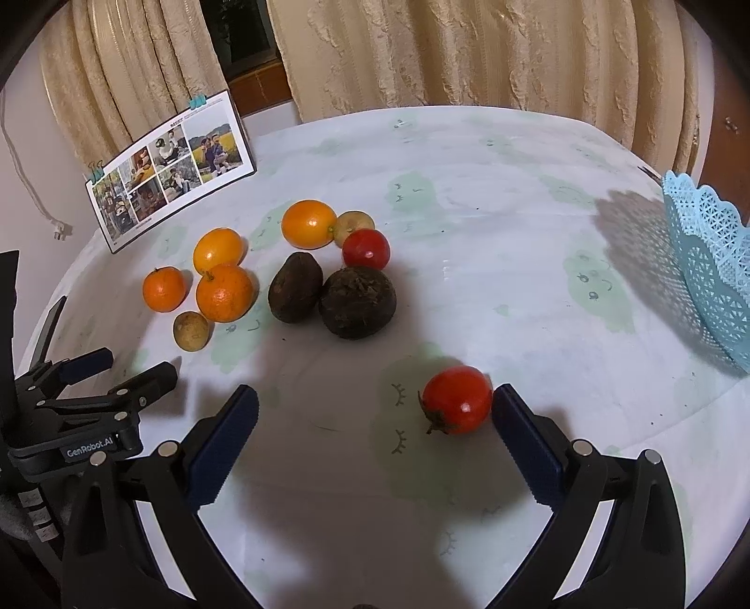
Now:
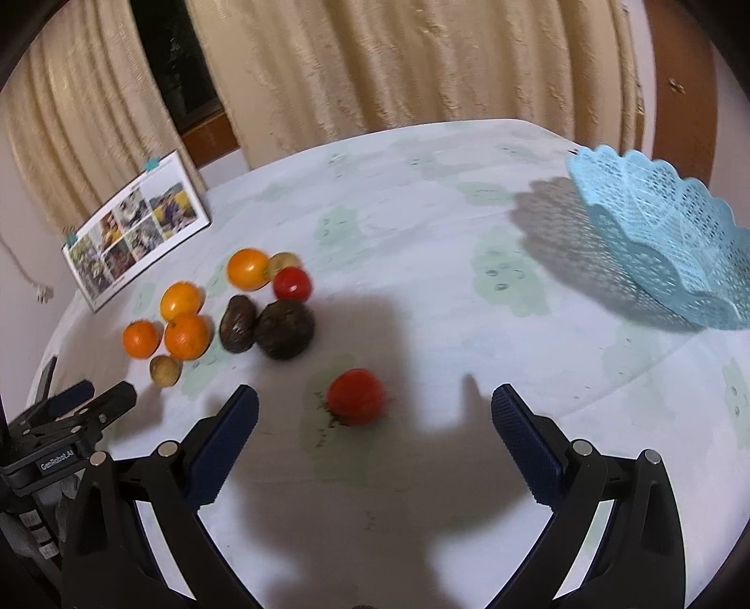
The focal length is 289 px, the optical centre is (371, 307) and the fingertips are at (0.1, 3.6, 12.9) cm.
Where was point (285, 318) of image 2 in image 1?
[366, 289]
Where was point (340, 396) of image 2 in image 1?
[443, 396]
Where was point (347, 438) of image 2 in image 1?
[433, 446]
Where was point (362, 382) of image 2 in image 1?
[471, 382]
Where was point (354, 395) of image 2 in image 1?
[462, 396]
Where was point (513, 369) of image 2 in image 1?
[606, 388]
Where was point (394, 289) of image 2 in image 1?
[486, 276]
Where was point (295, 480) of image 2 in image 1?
[361, 491]
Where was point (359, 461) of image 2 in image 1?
[447, 475]
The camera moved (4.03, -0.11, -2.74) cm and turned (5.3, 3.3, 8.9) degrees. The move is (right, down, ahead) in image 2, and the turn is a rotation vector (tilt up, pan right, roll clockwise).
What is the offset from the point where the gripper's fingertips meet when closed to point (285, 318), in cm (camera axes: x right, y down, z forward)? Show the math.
Match in image 1: (366, 289)
Lens distortion: small
Without the rotation = (366, 289) rotated by (-5.3, -3.3, -8.9) degrees = (349, 318)
Disparity in x = 349 − 285 = 64 px
Pixels from centre = 349 − 371 = -22 px
Depth = (focal length × move right − pixels from centre × move ahead) ÷ disparity = (289 × 4.03 − (-22) × (-2.74)) ÷ 64 = (1164.67 − 60.28) ÷ 64 = 1104.39 ÷ 64 = 17.3 cm
Right of the camera ≈ -5.3 cm
Down from the camera ≈ 0.7 cm
Offset = (right, down, depth) − fingertips = (-5.3, 0.7, 17.3) − (0.1, 3.6, 12.9) = (-5.4, -2.9, 4.4) cm
If I closed now, would that point be between the fingertips? no
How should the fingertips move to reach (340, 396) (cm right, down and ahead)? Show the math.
Match in image 1: (443, 396)
Lens distortion: small
Without the rotation = (443, 396) rotated by (-5.3, -3.3, -8.9) degrees = (443, 413)
Disparity in x = 443 − 340 = 103 px
Pixels from centre = 443 − 371 = 72 px
Depth = (focal length × move right − pixels from centre × move ahead) ÷ disparity = (289 × 4.03 − 72 × (-2.74)) ÷ 103 = (1164.67 − (-197.28)) ÷ 103 = 1361.95 ÷ 103 = 13.2 cm
Right of the camera ≈ -1.5 cm
Down from the camera ≈ 4.2 cm
Offset = (right, down, depth) − fingertips = (-1.5, 4.2, 13.2) − (0.1, 3.6, 12.9) = (-1.6, 0.6, 0.3) cm
If I closed now, would that point be between the fingertips? yes
